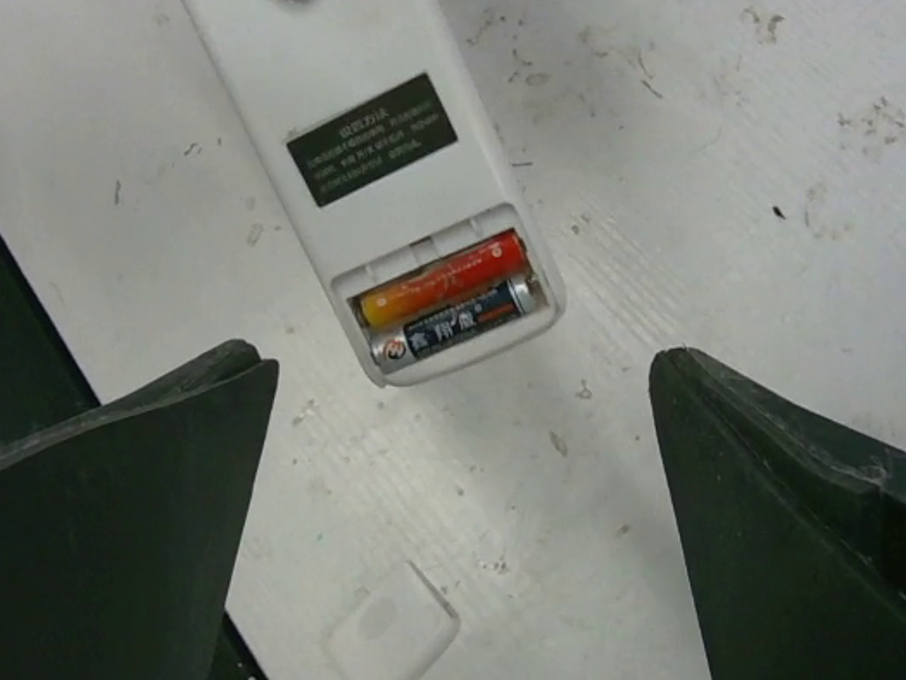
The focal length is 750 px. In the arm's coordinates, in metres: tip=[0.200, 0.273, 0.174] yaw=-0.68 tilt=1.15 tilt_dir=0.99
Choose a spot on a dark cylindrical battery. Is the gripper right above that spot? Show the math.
Dark cylindrical battery: pixel (430, 335)
Spot straight below the gripper: (552, 422)
Gap right in the image: about -0.014 m
Gap up in the image: about 0.011 m
Image right, in the arm's axes = (cos(yaw), sin(yaw)) = (cos(-0.68), sin(-0.68)) = (0.778, -0.629)
Image up, in the arm's axes = (-sin(yaw), cos(yaw)) = (0.629, 0.778)
Move = gap right * image right + gap up * image up = -0.014 * (0.778, -0.629) + 0.011 * (0.629, 0.778) = (-0.004, 0.017) m
Goal = tip + move = (0.200, 0.273) + (-0.004, 0.017) = (0.196, 0.290) m
Distance to move = sqrt((-0.004)^2 + 0.017^2) = 0.017 m
Lined up (within 0.02 m)? 0.017 < 0.02, so yes
